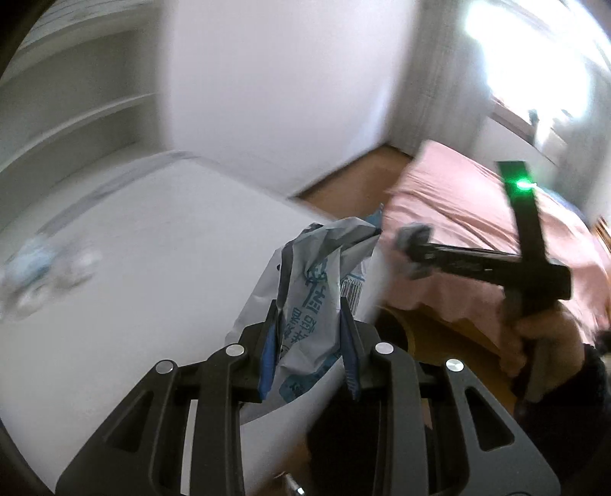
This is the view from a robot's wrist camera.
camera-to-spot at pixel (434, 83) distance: 193.4 cm
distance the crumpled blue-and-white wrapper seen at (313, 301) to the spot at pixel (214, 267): 13.8 cm
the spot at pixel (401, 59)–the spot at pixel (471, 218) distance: 193.4 cm
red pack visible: NO
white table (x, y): (134, 267)
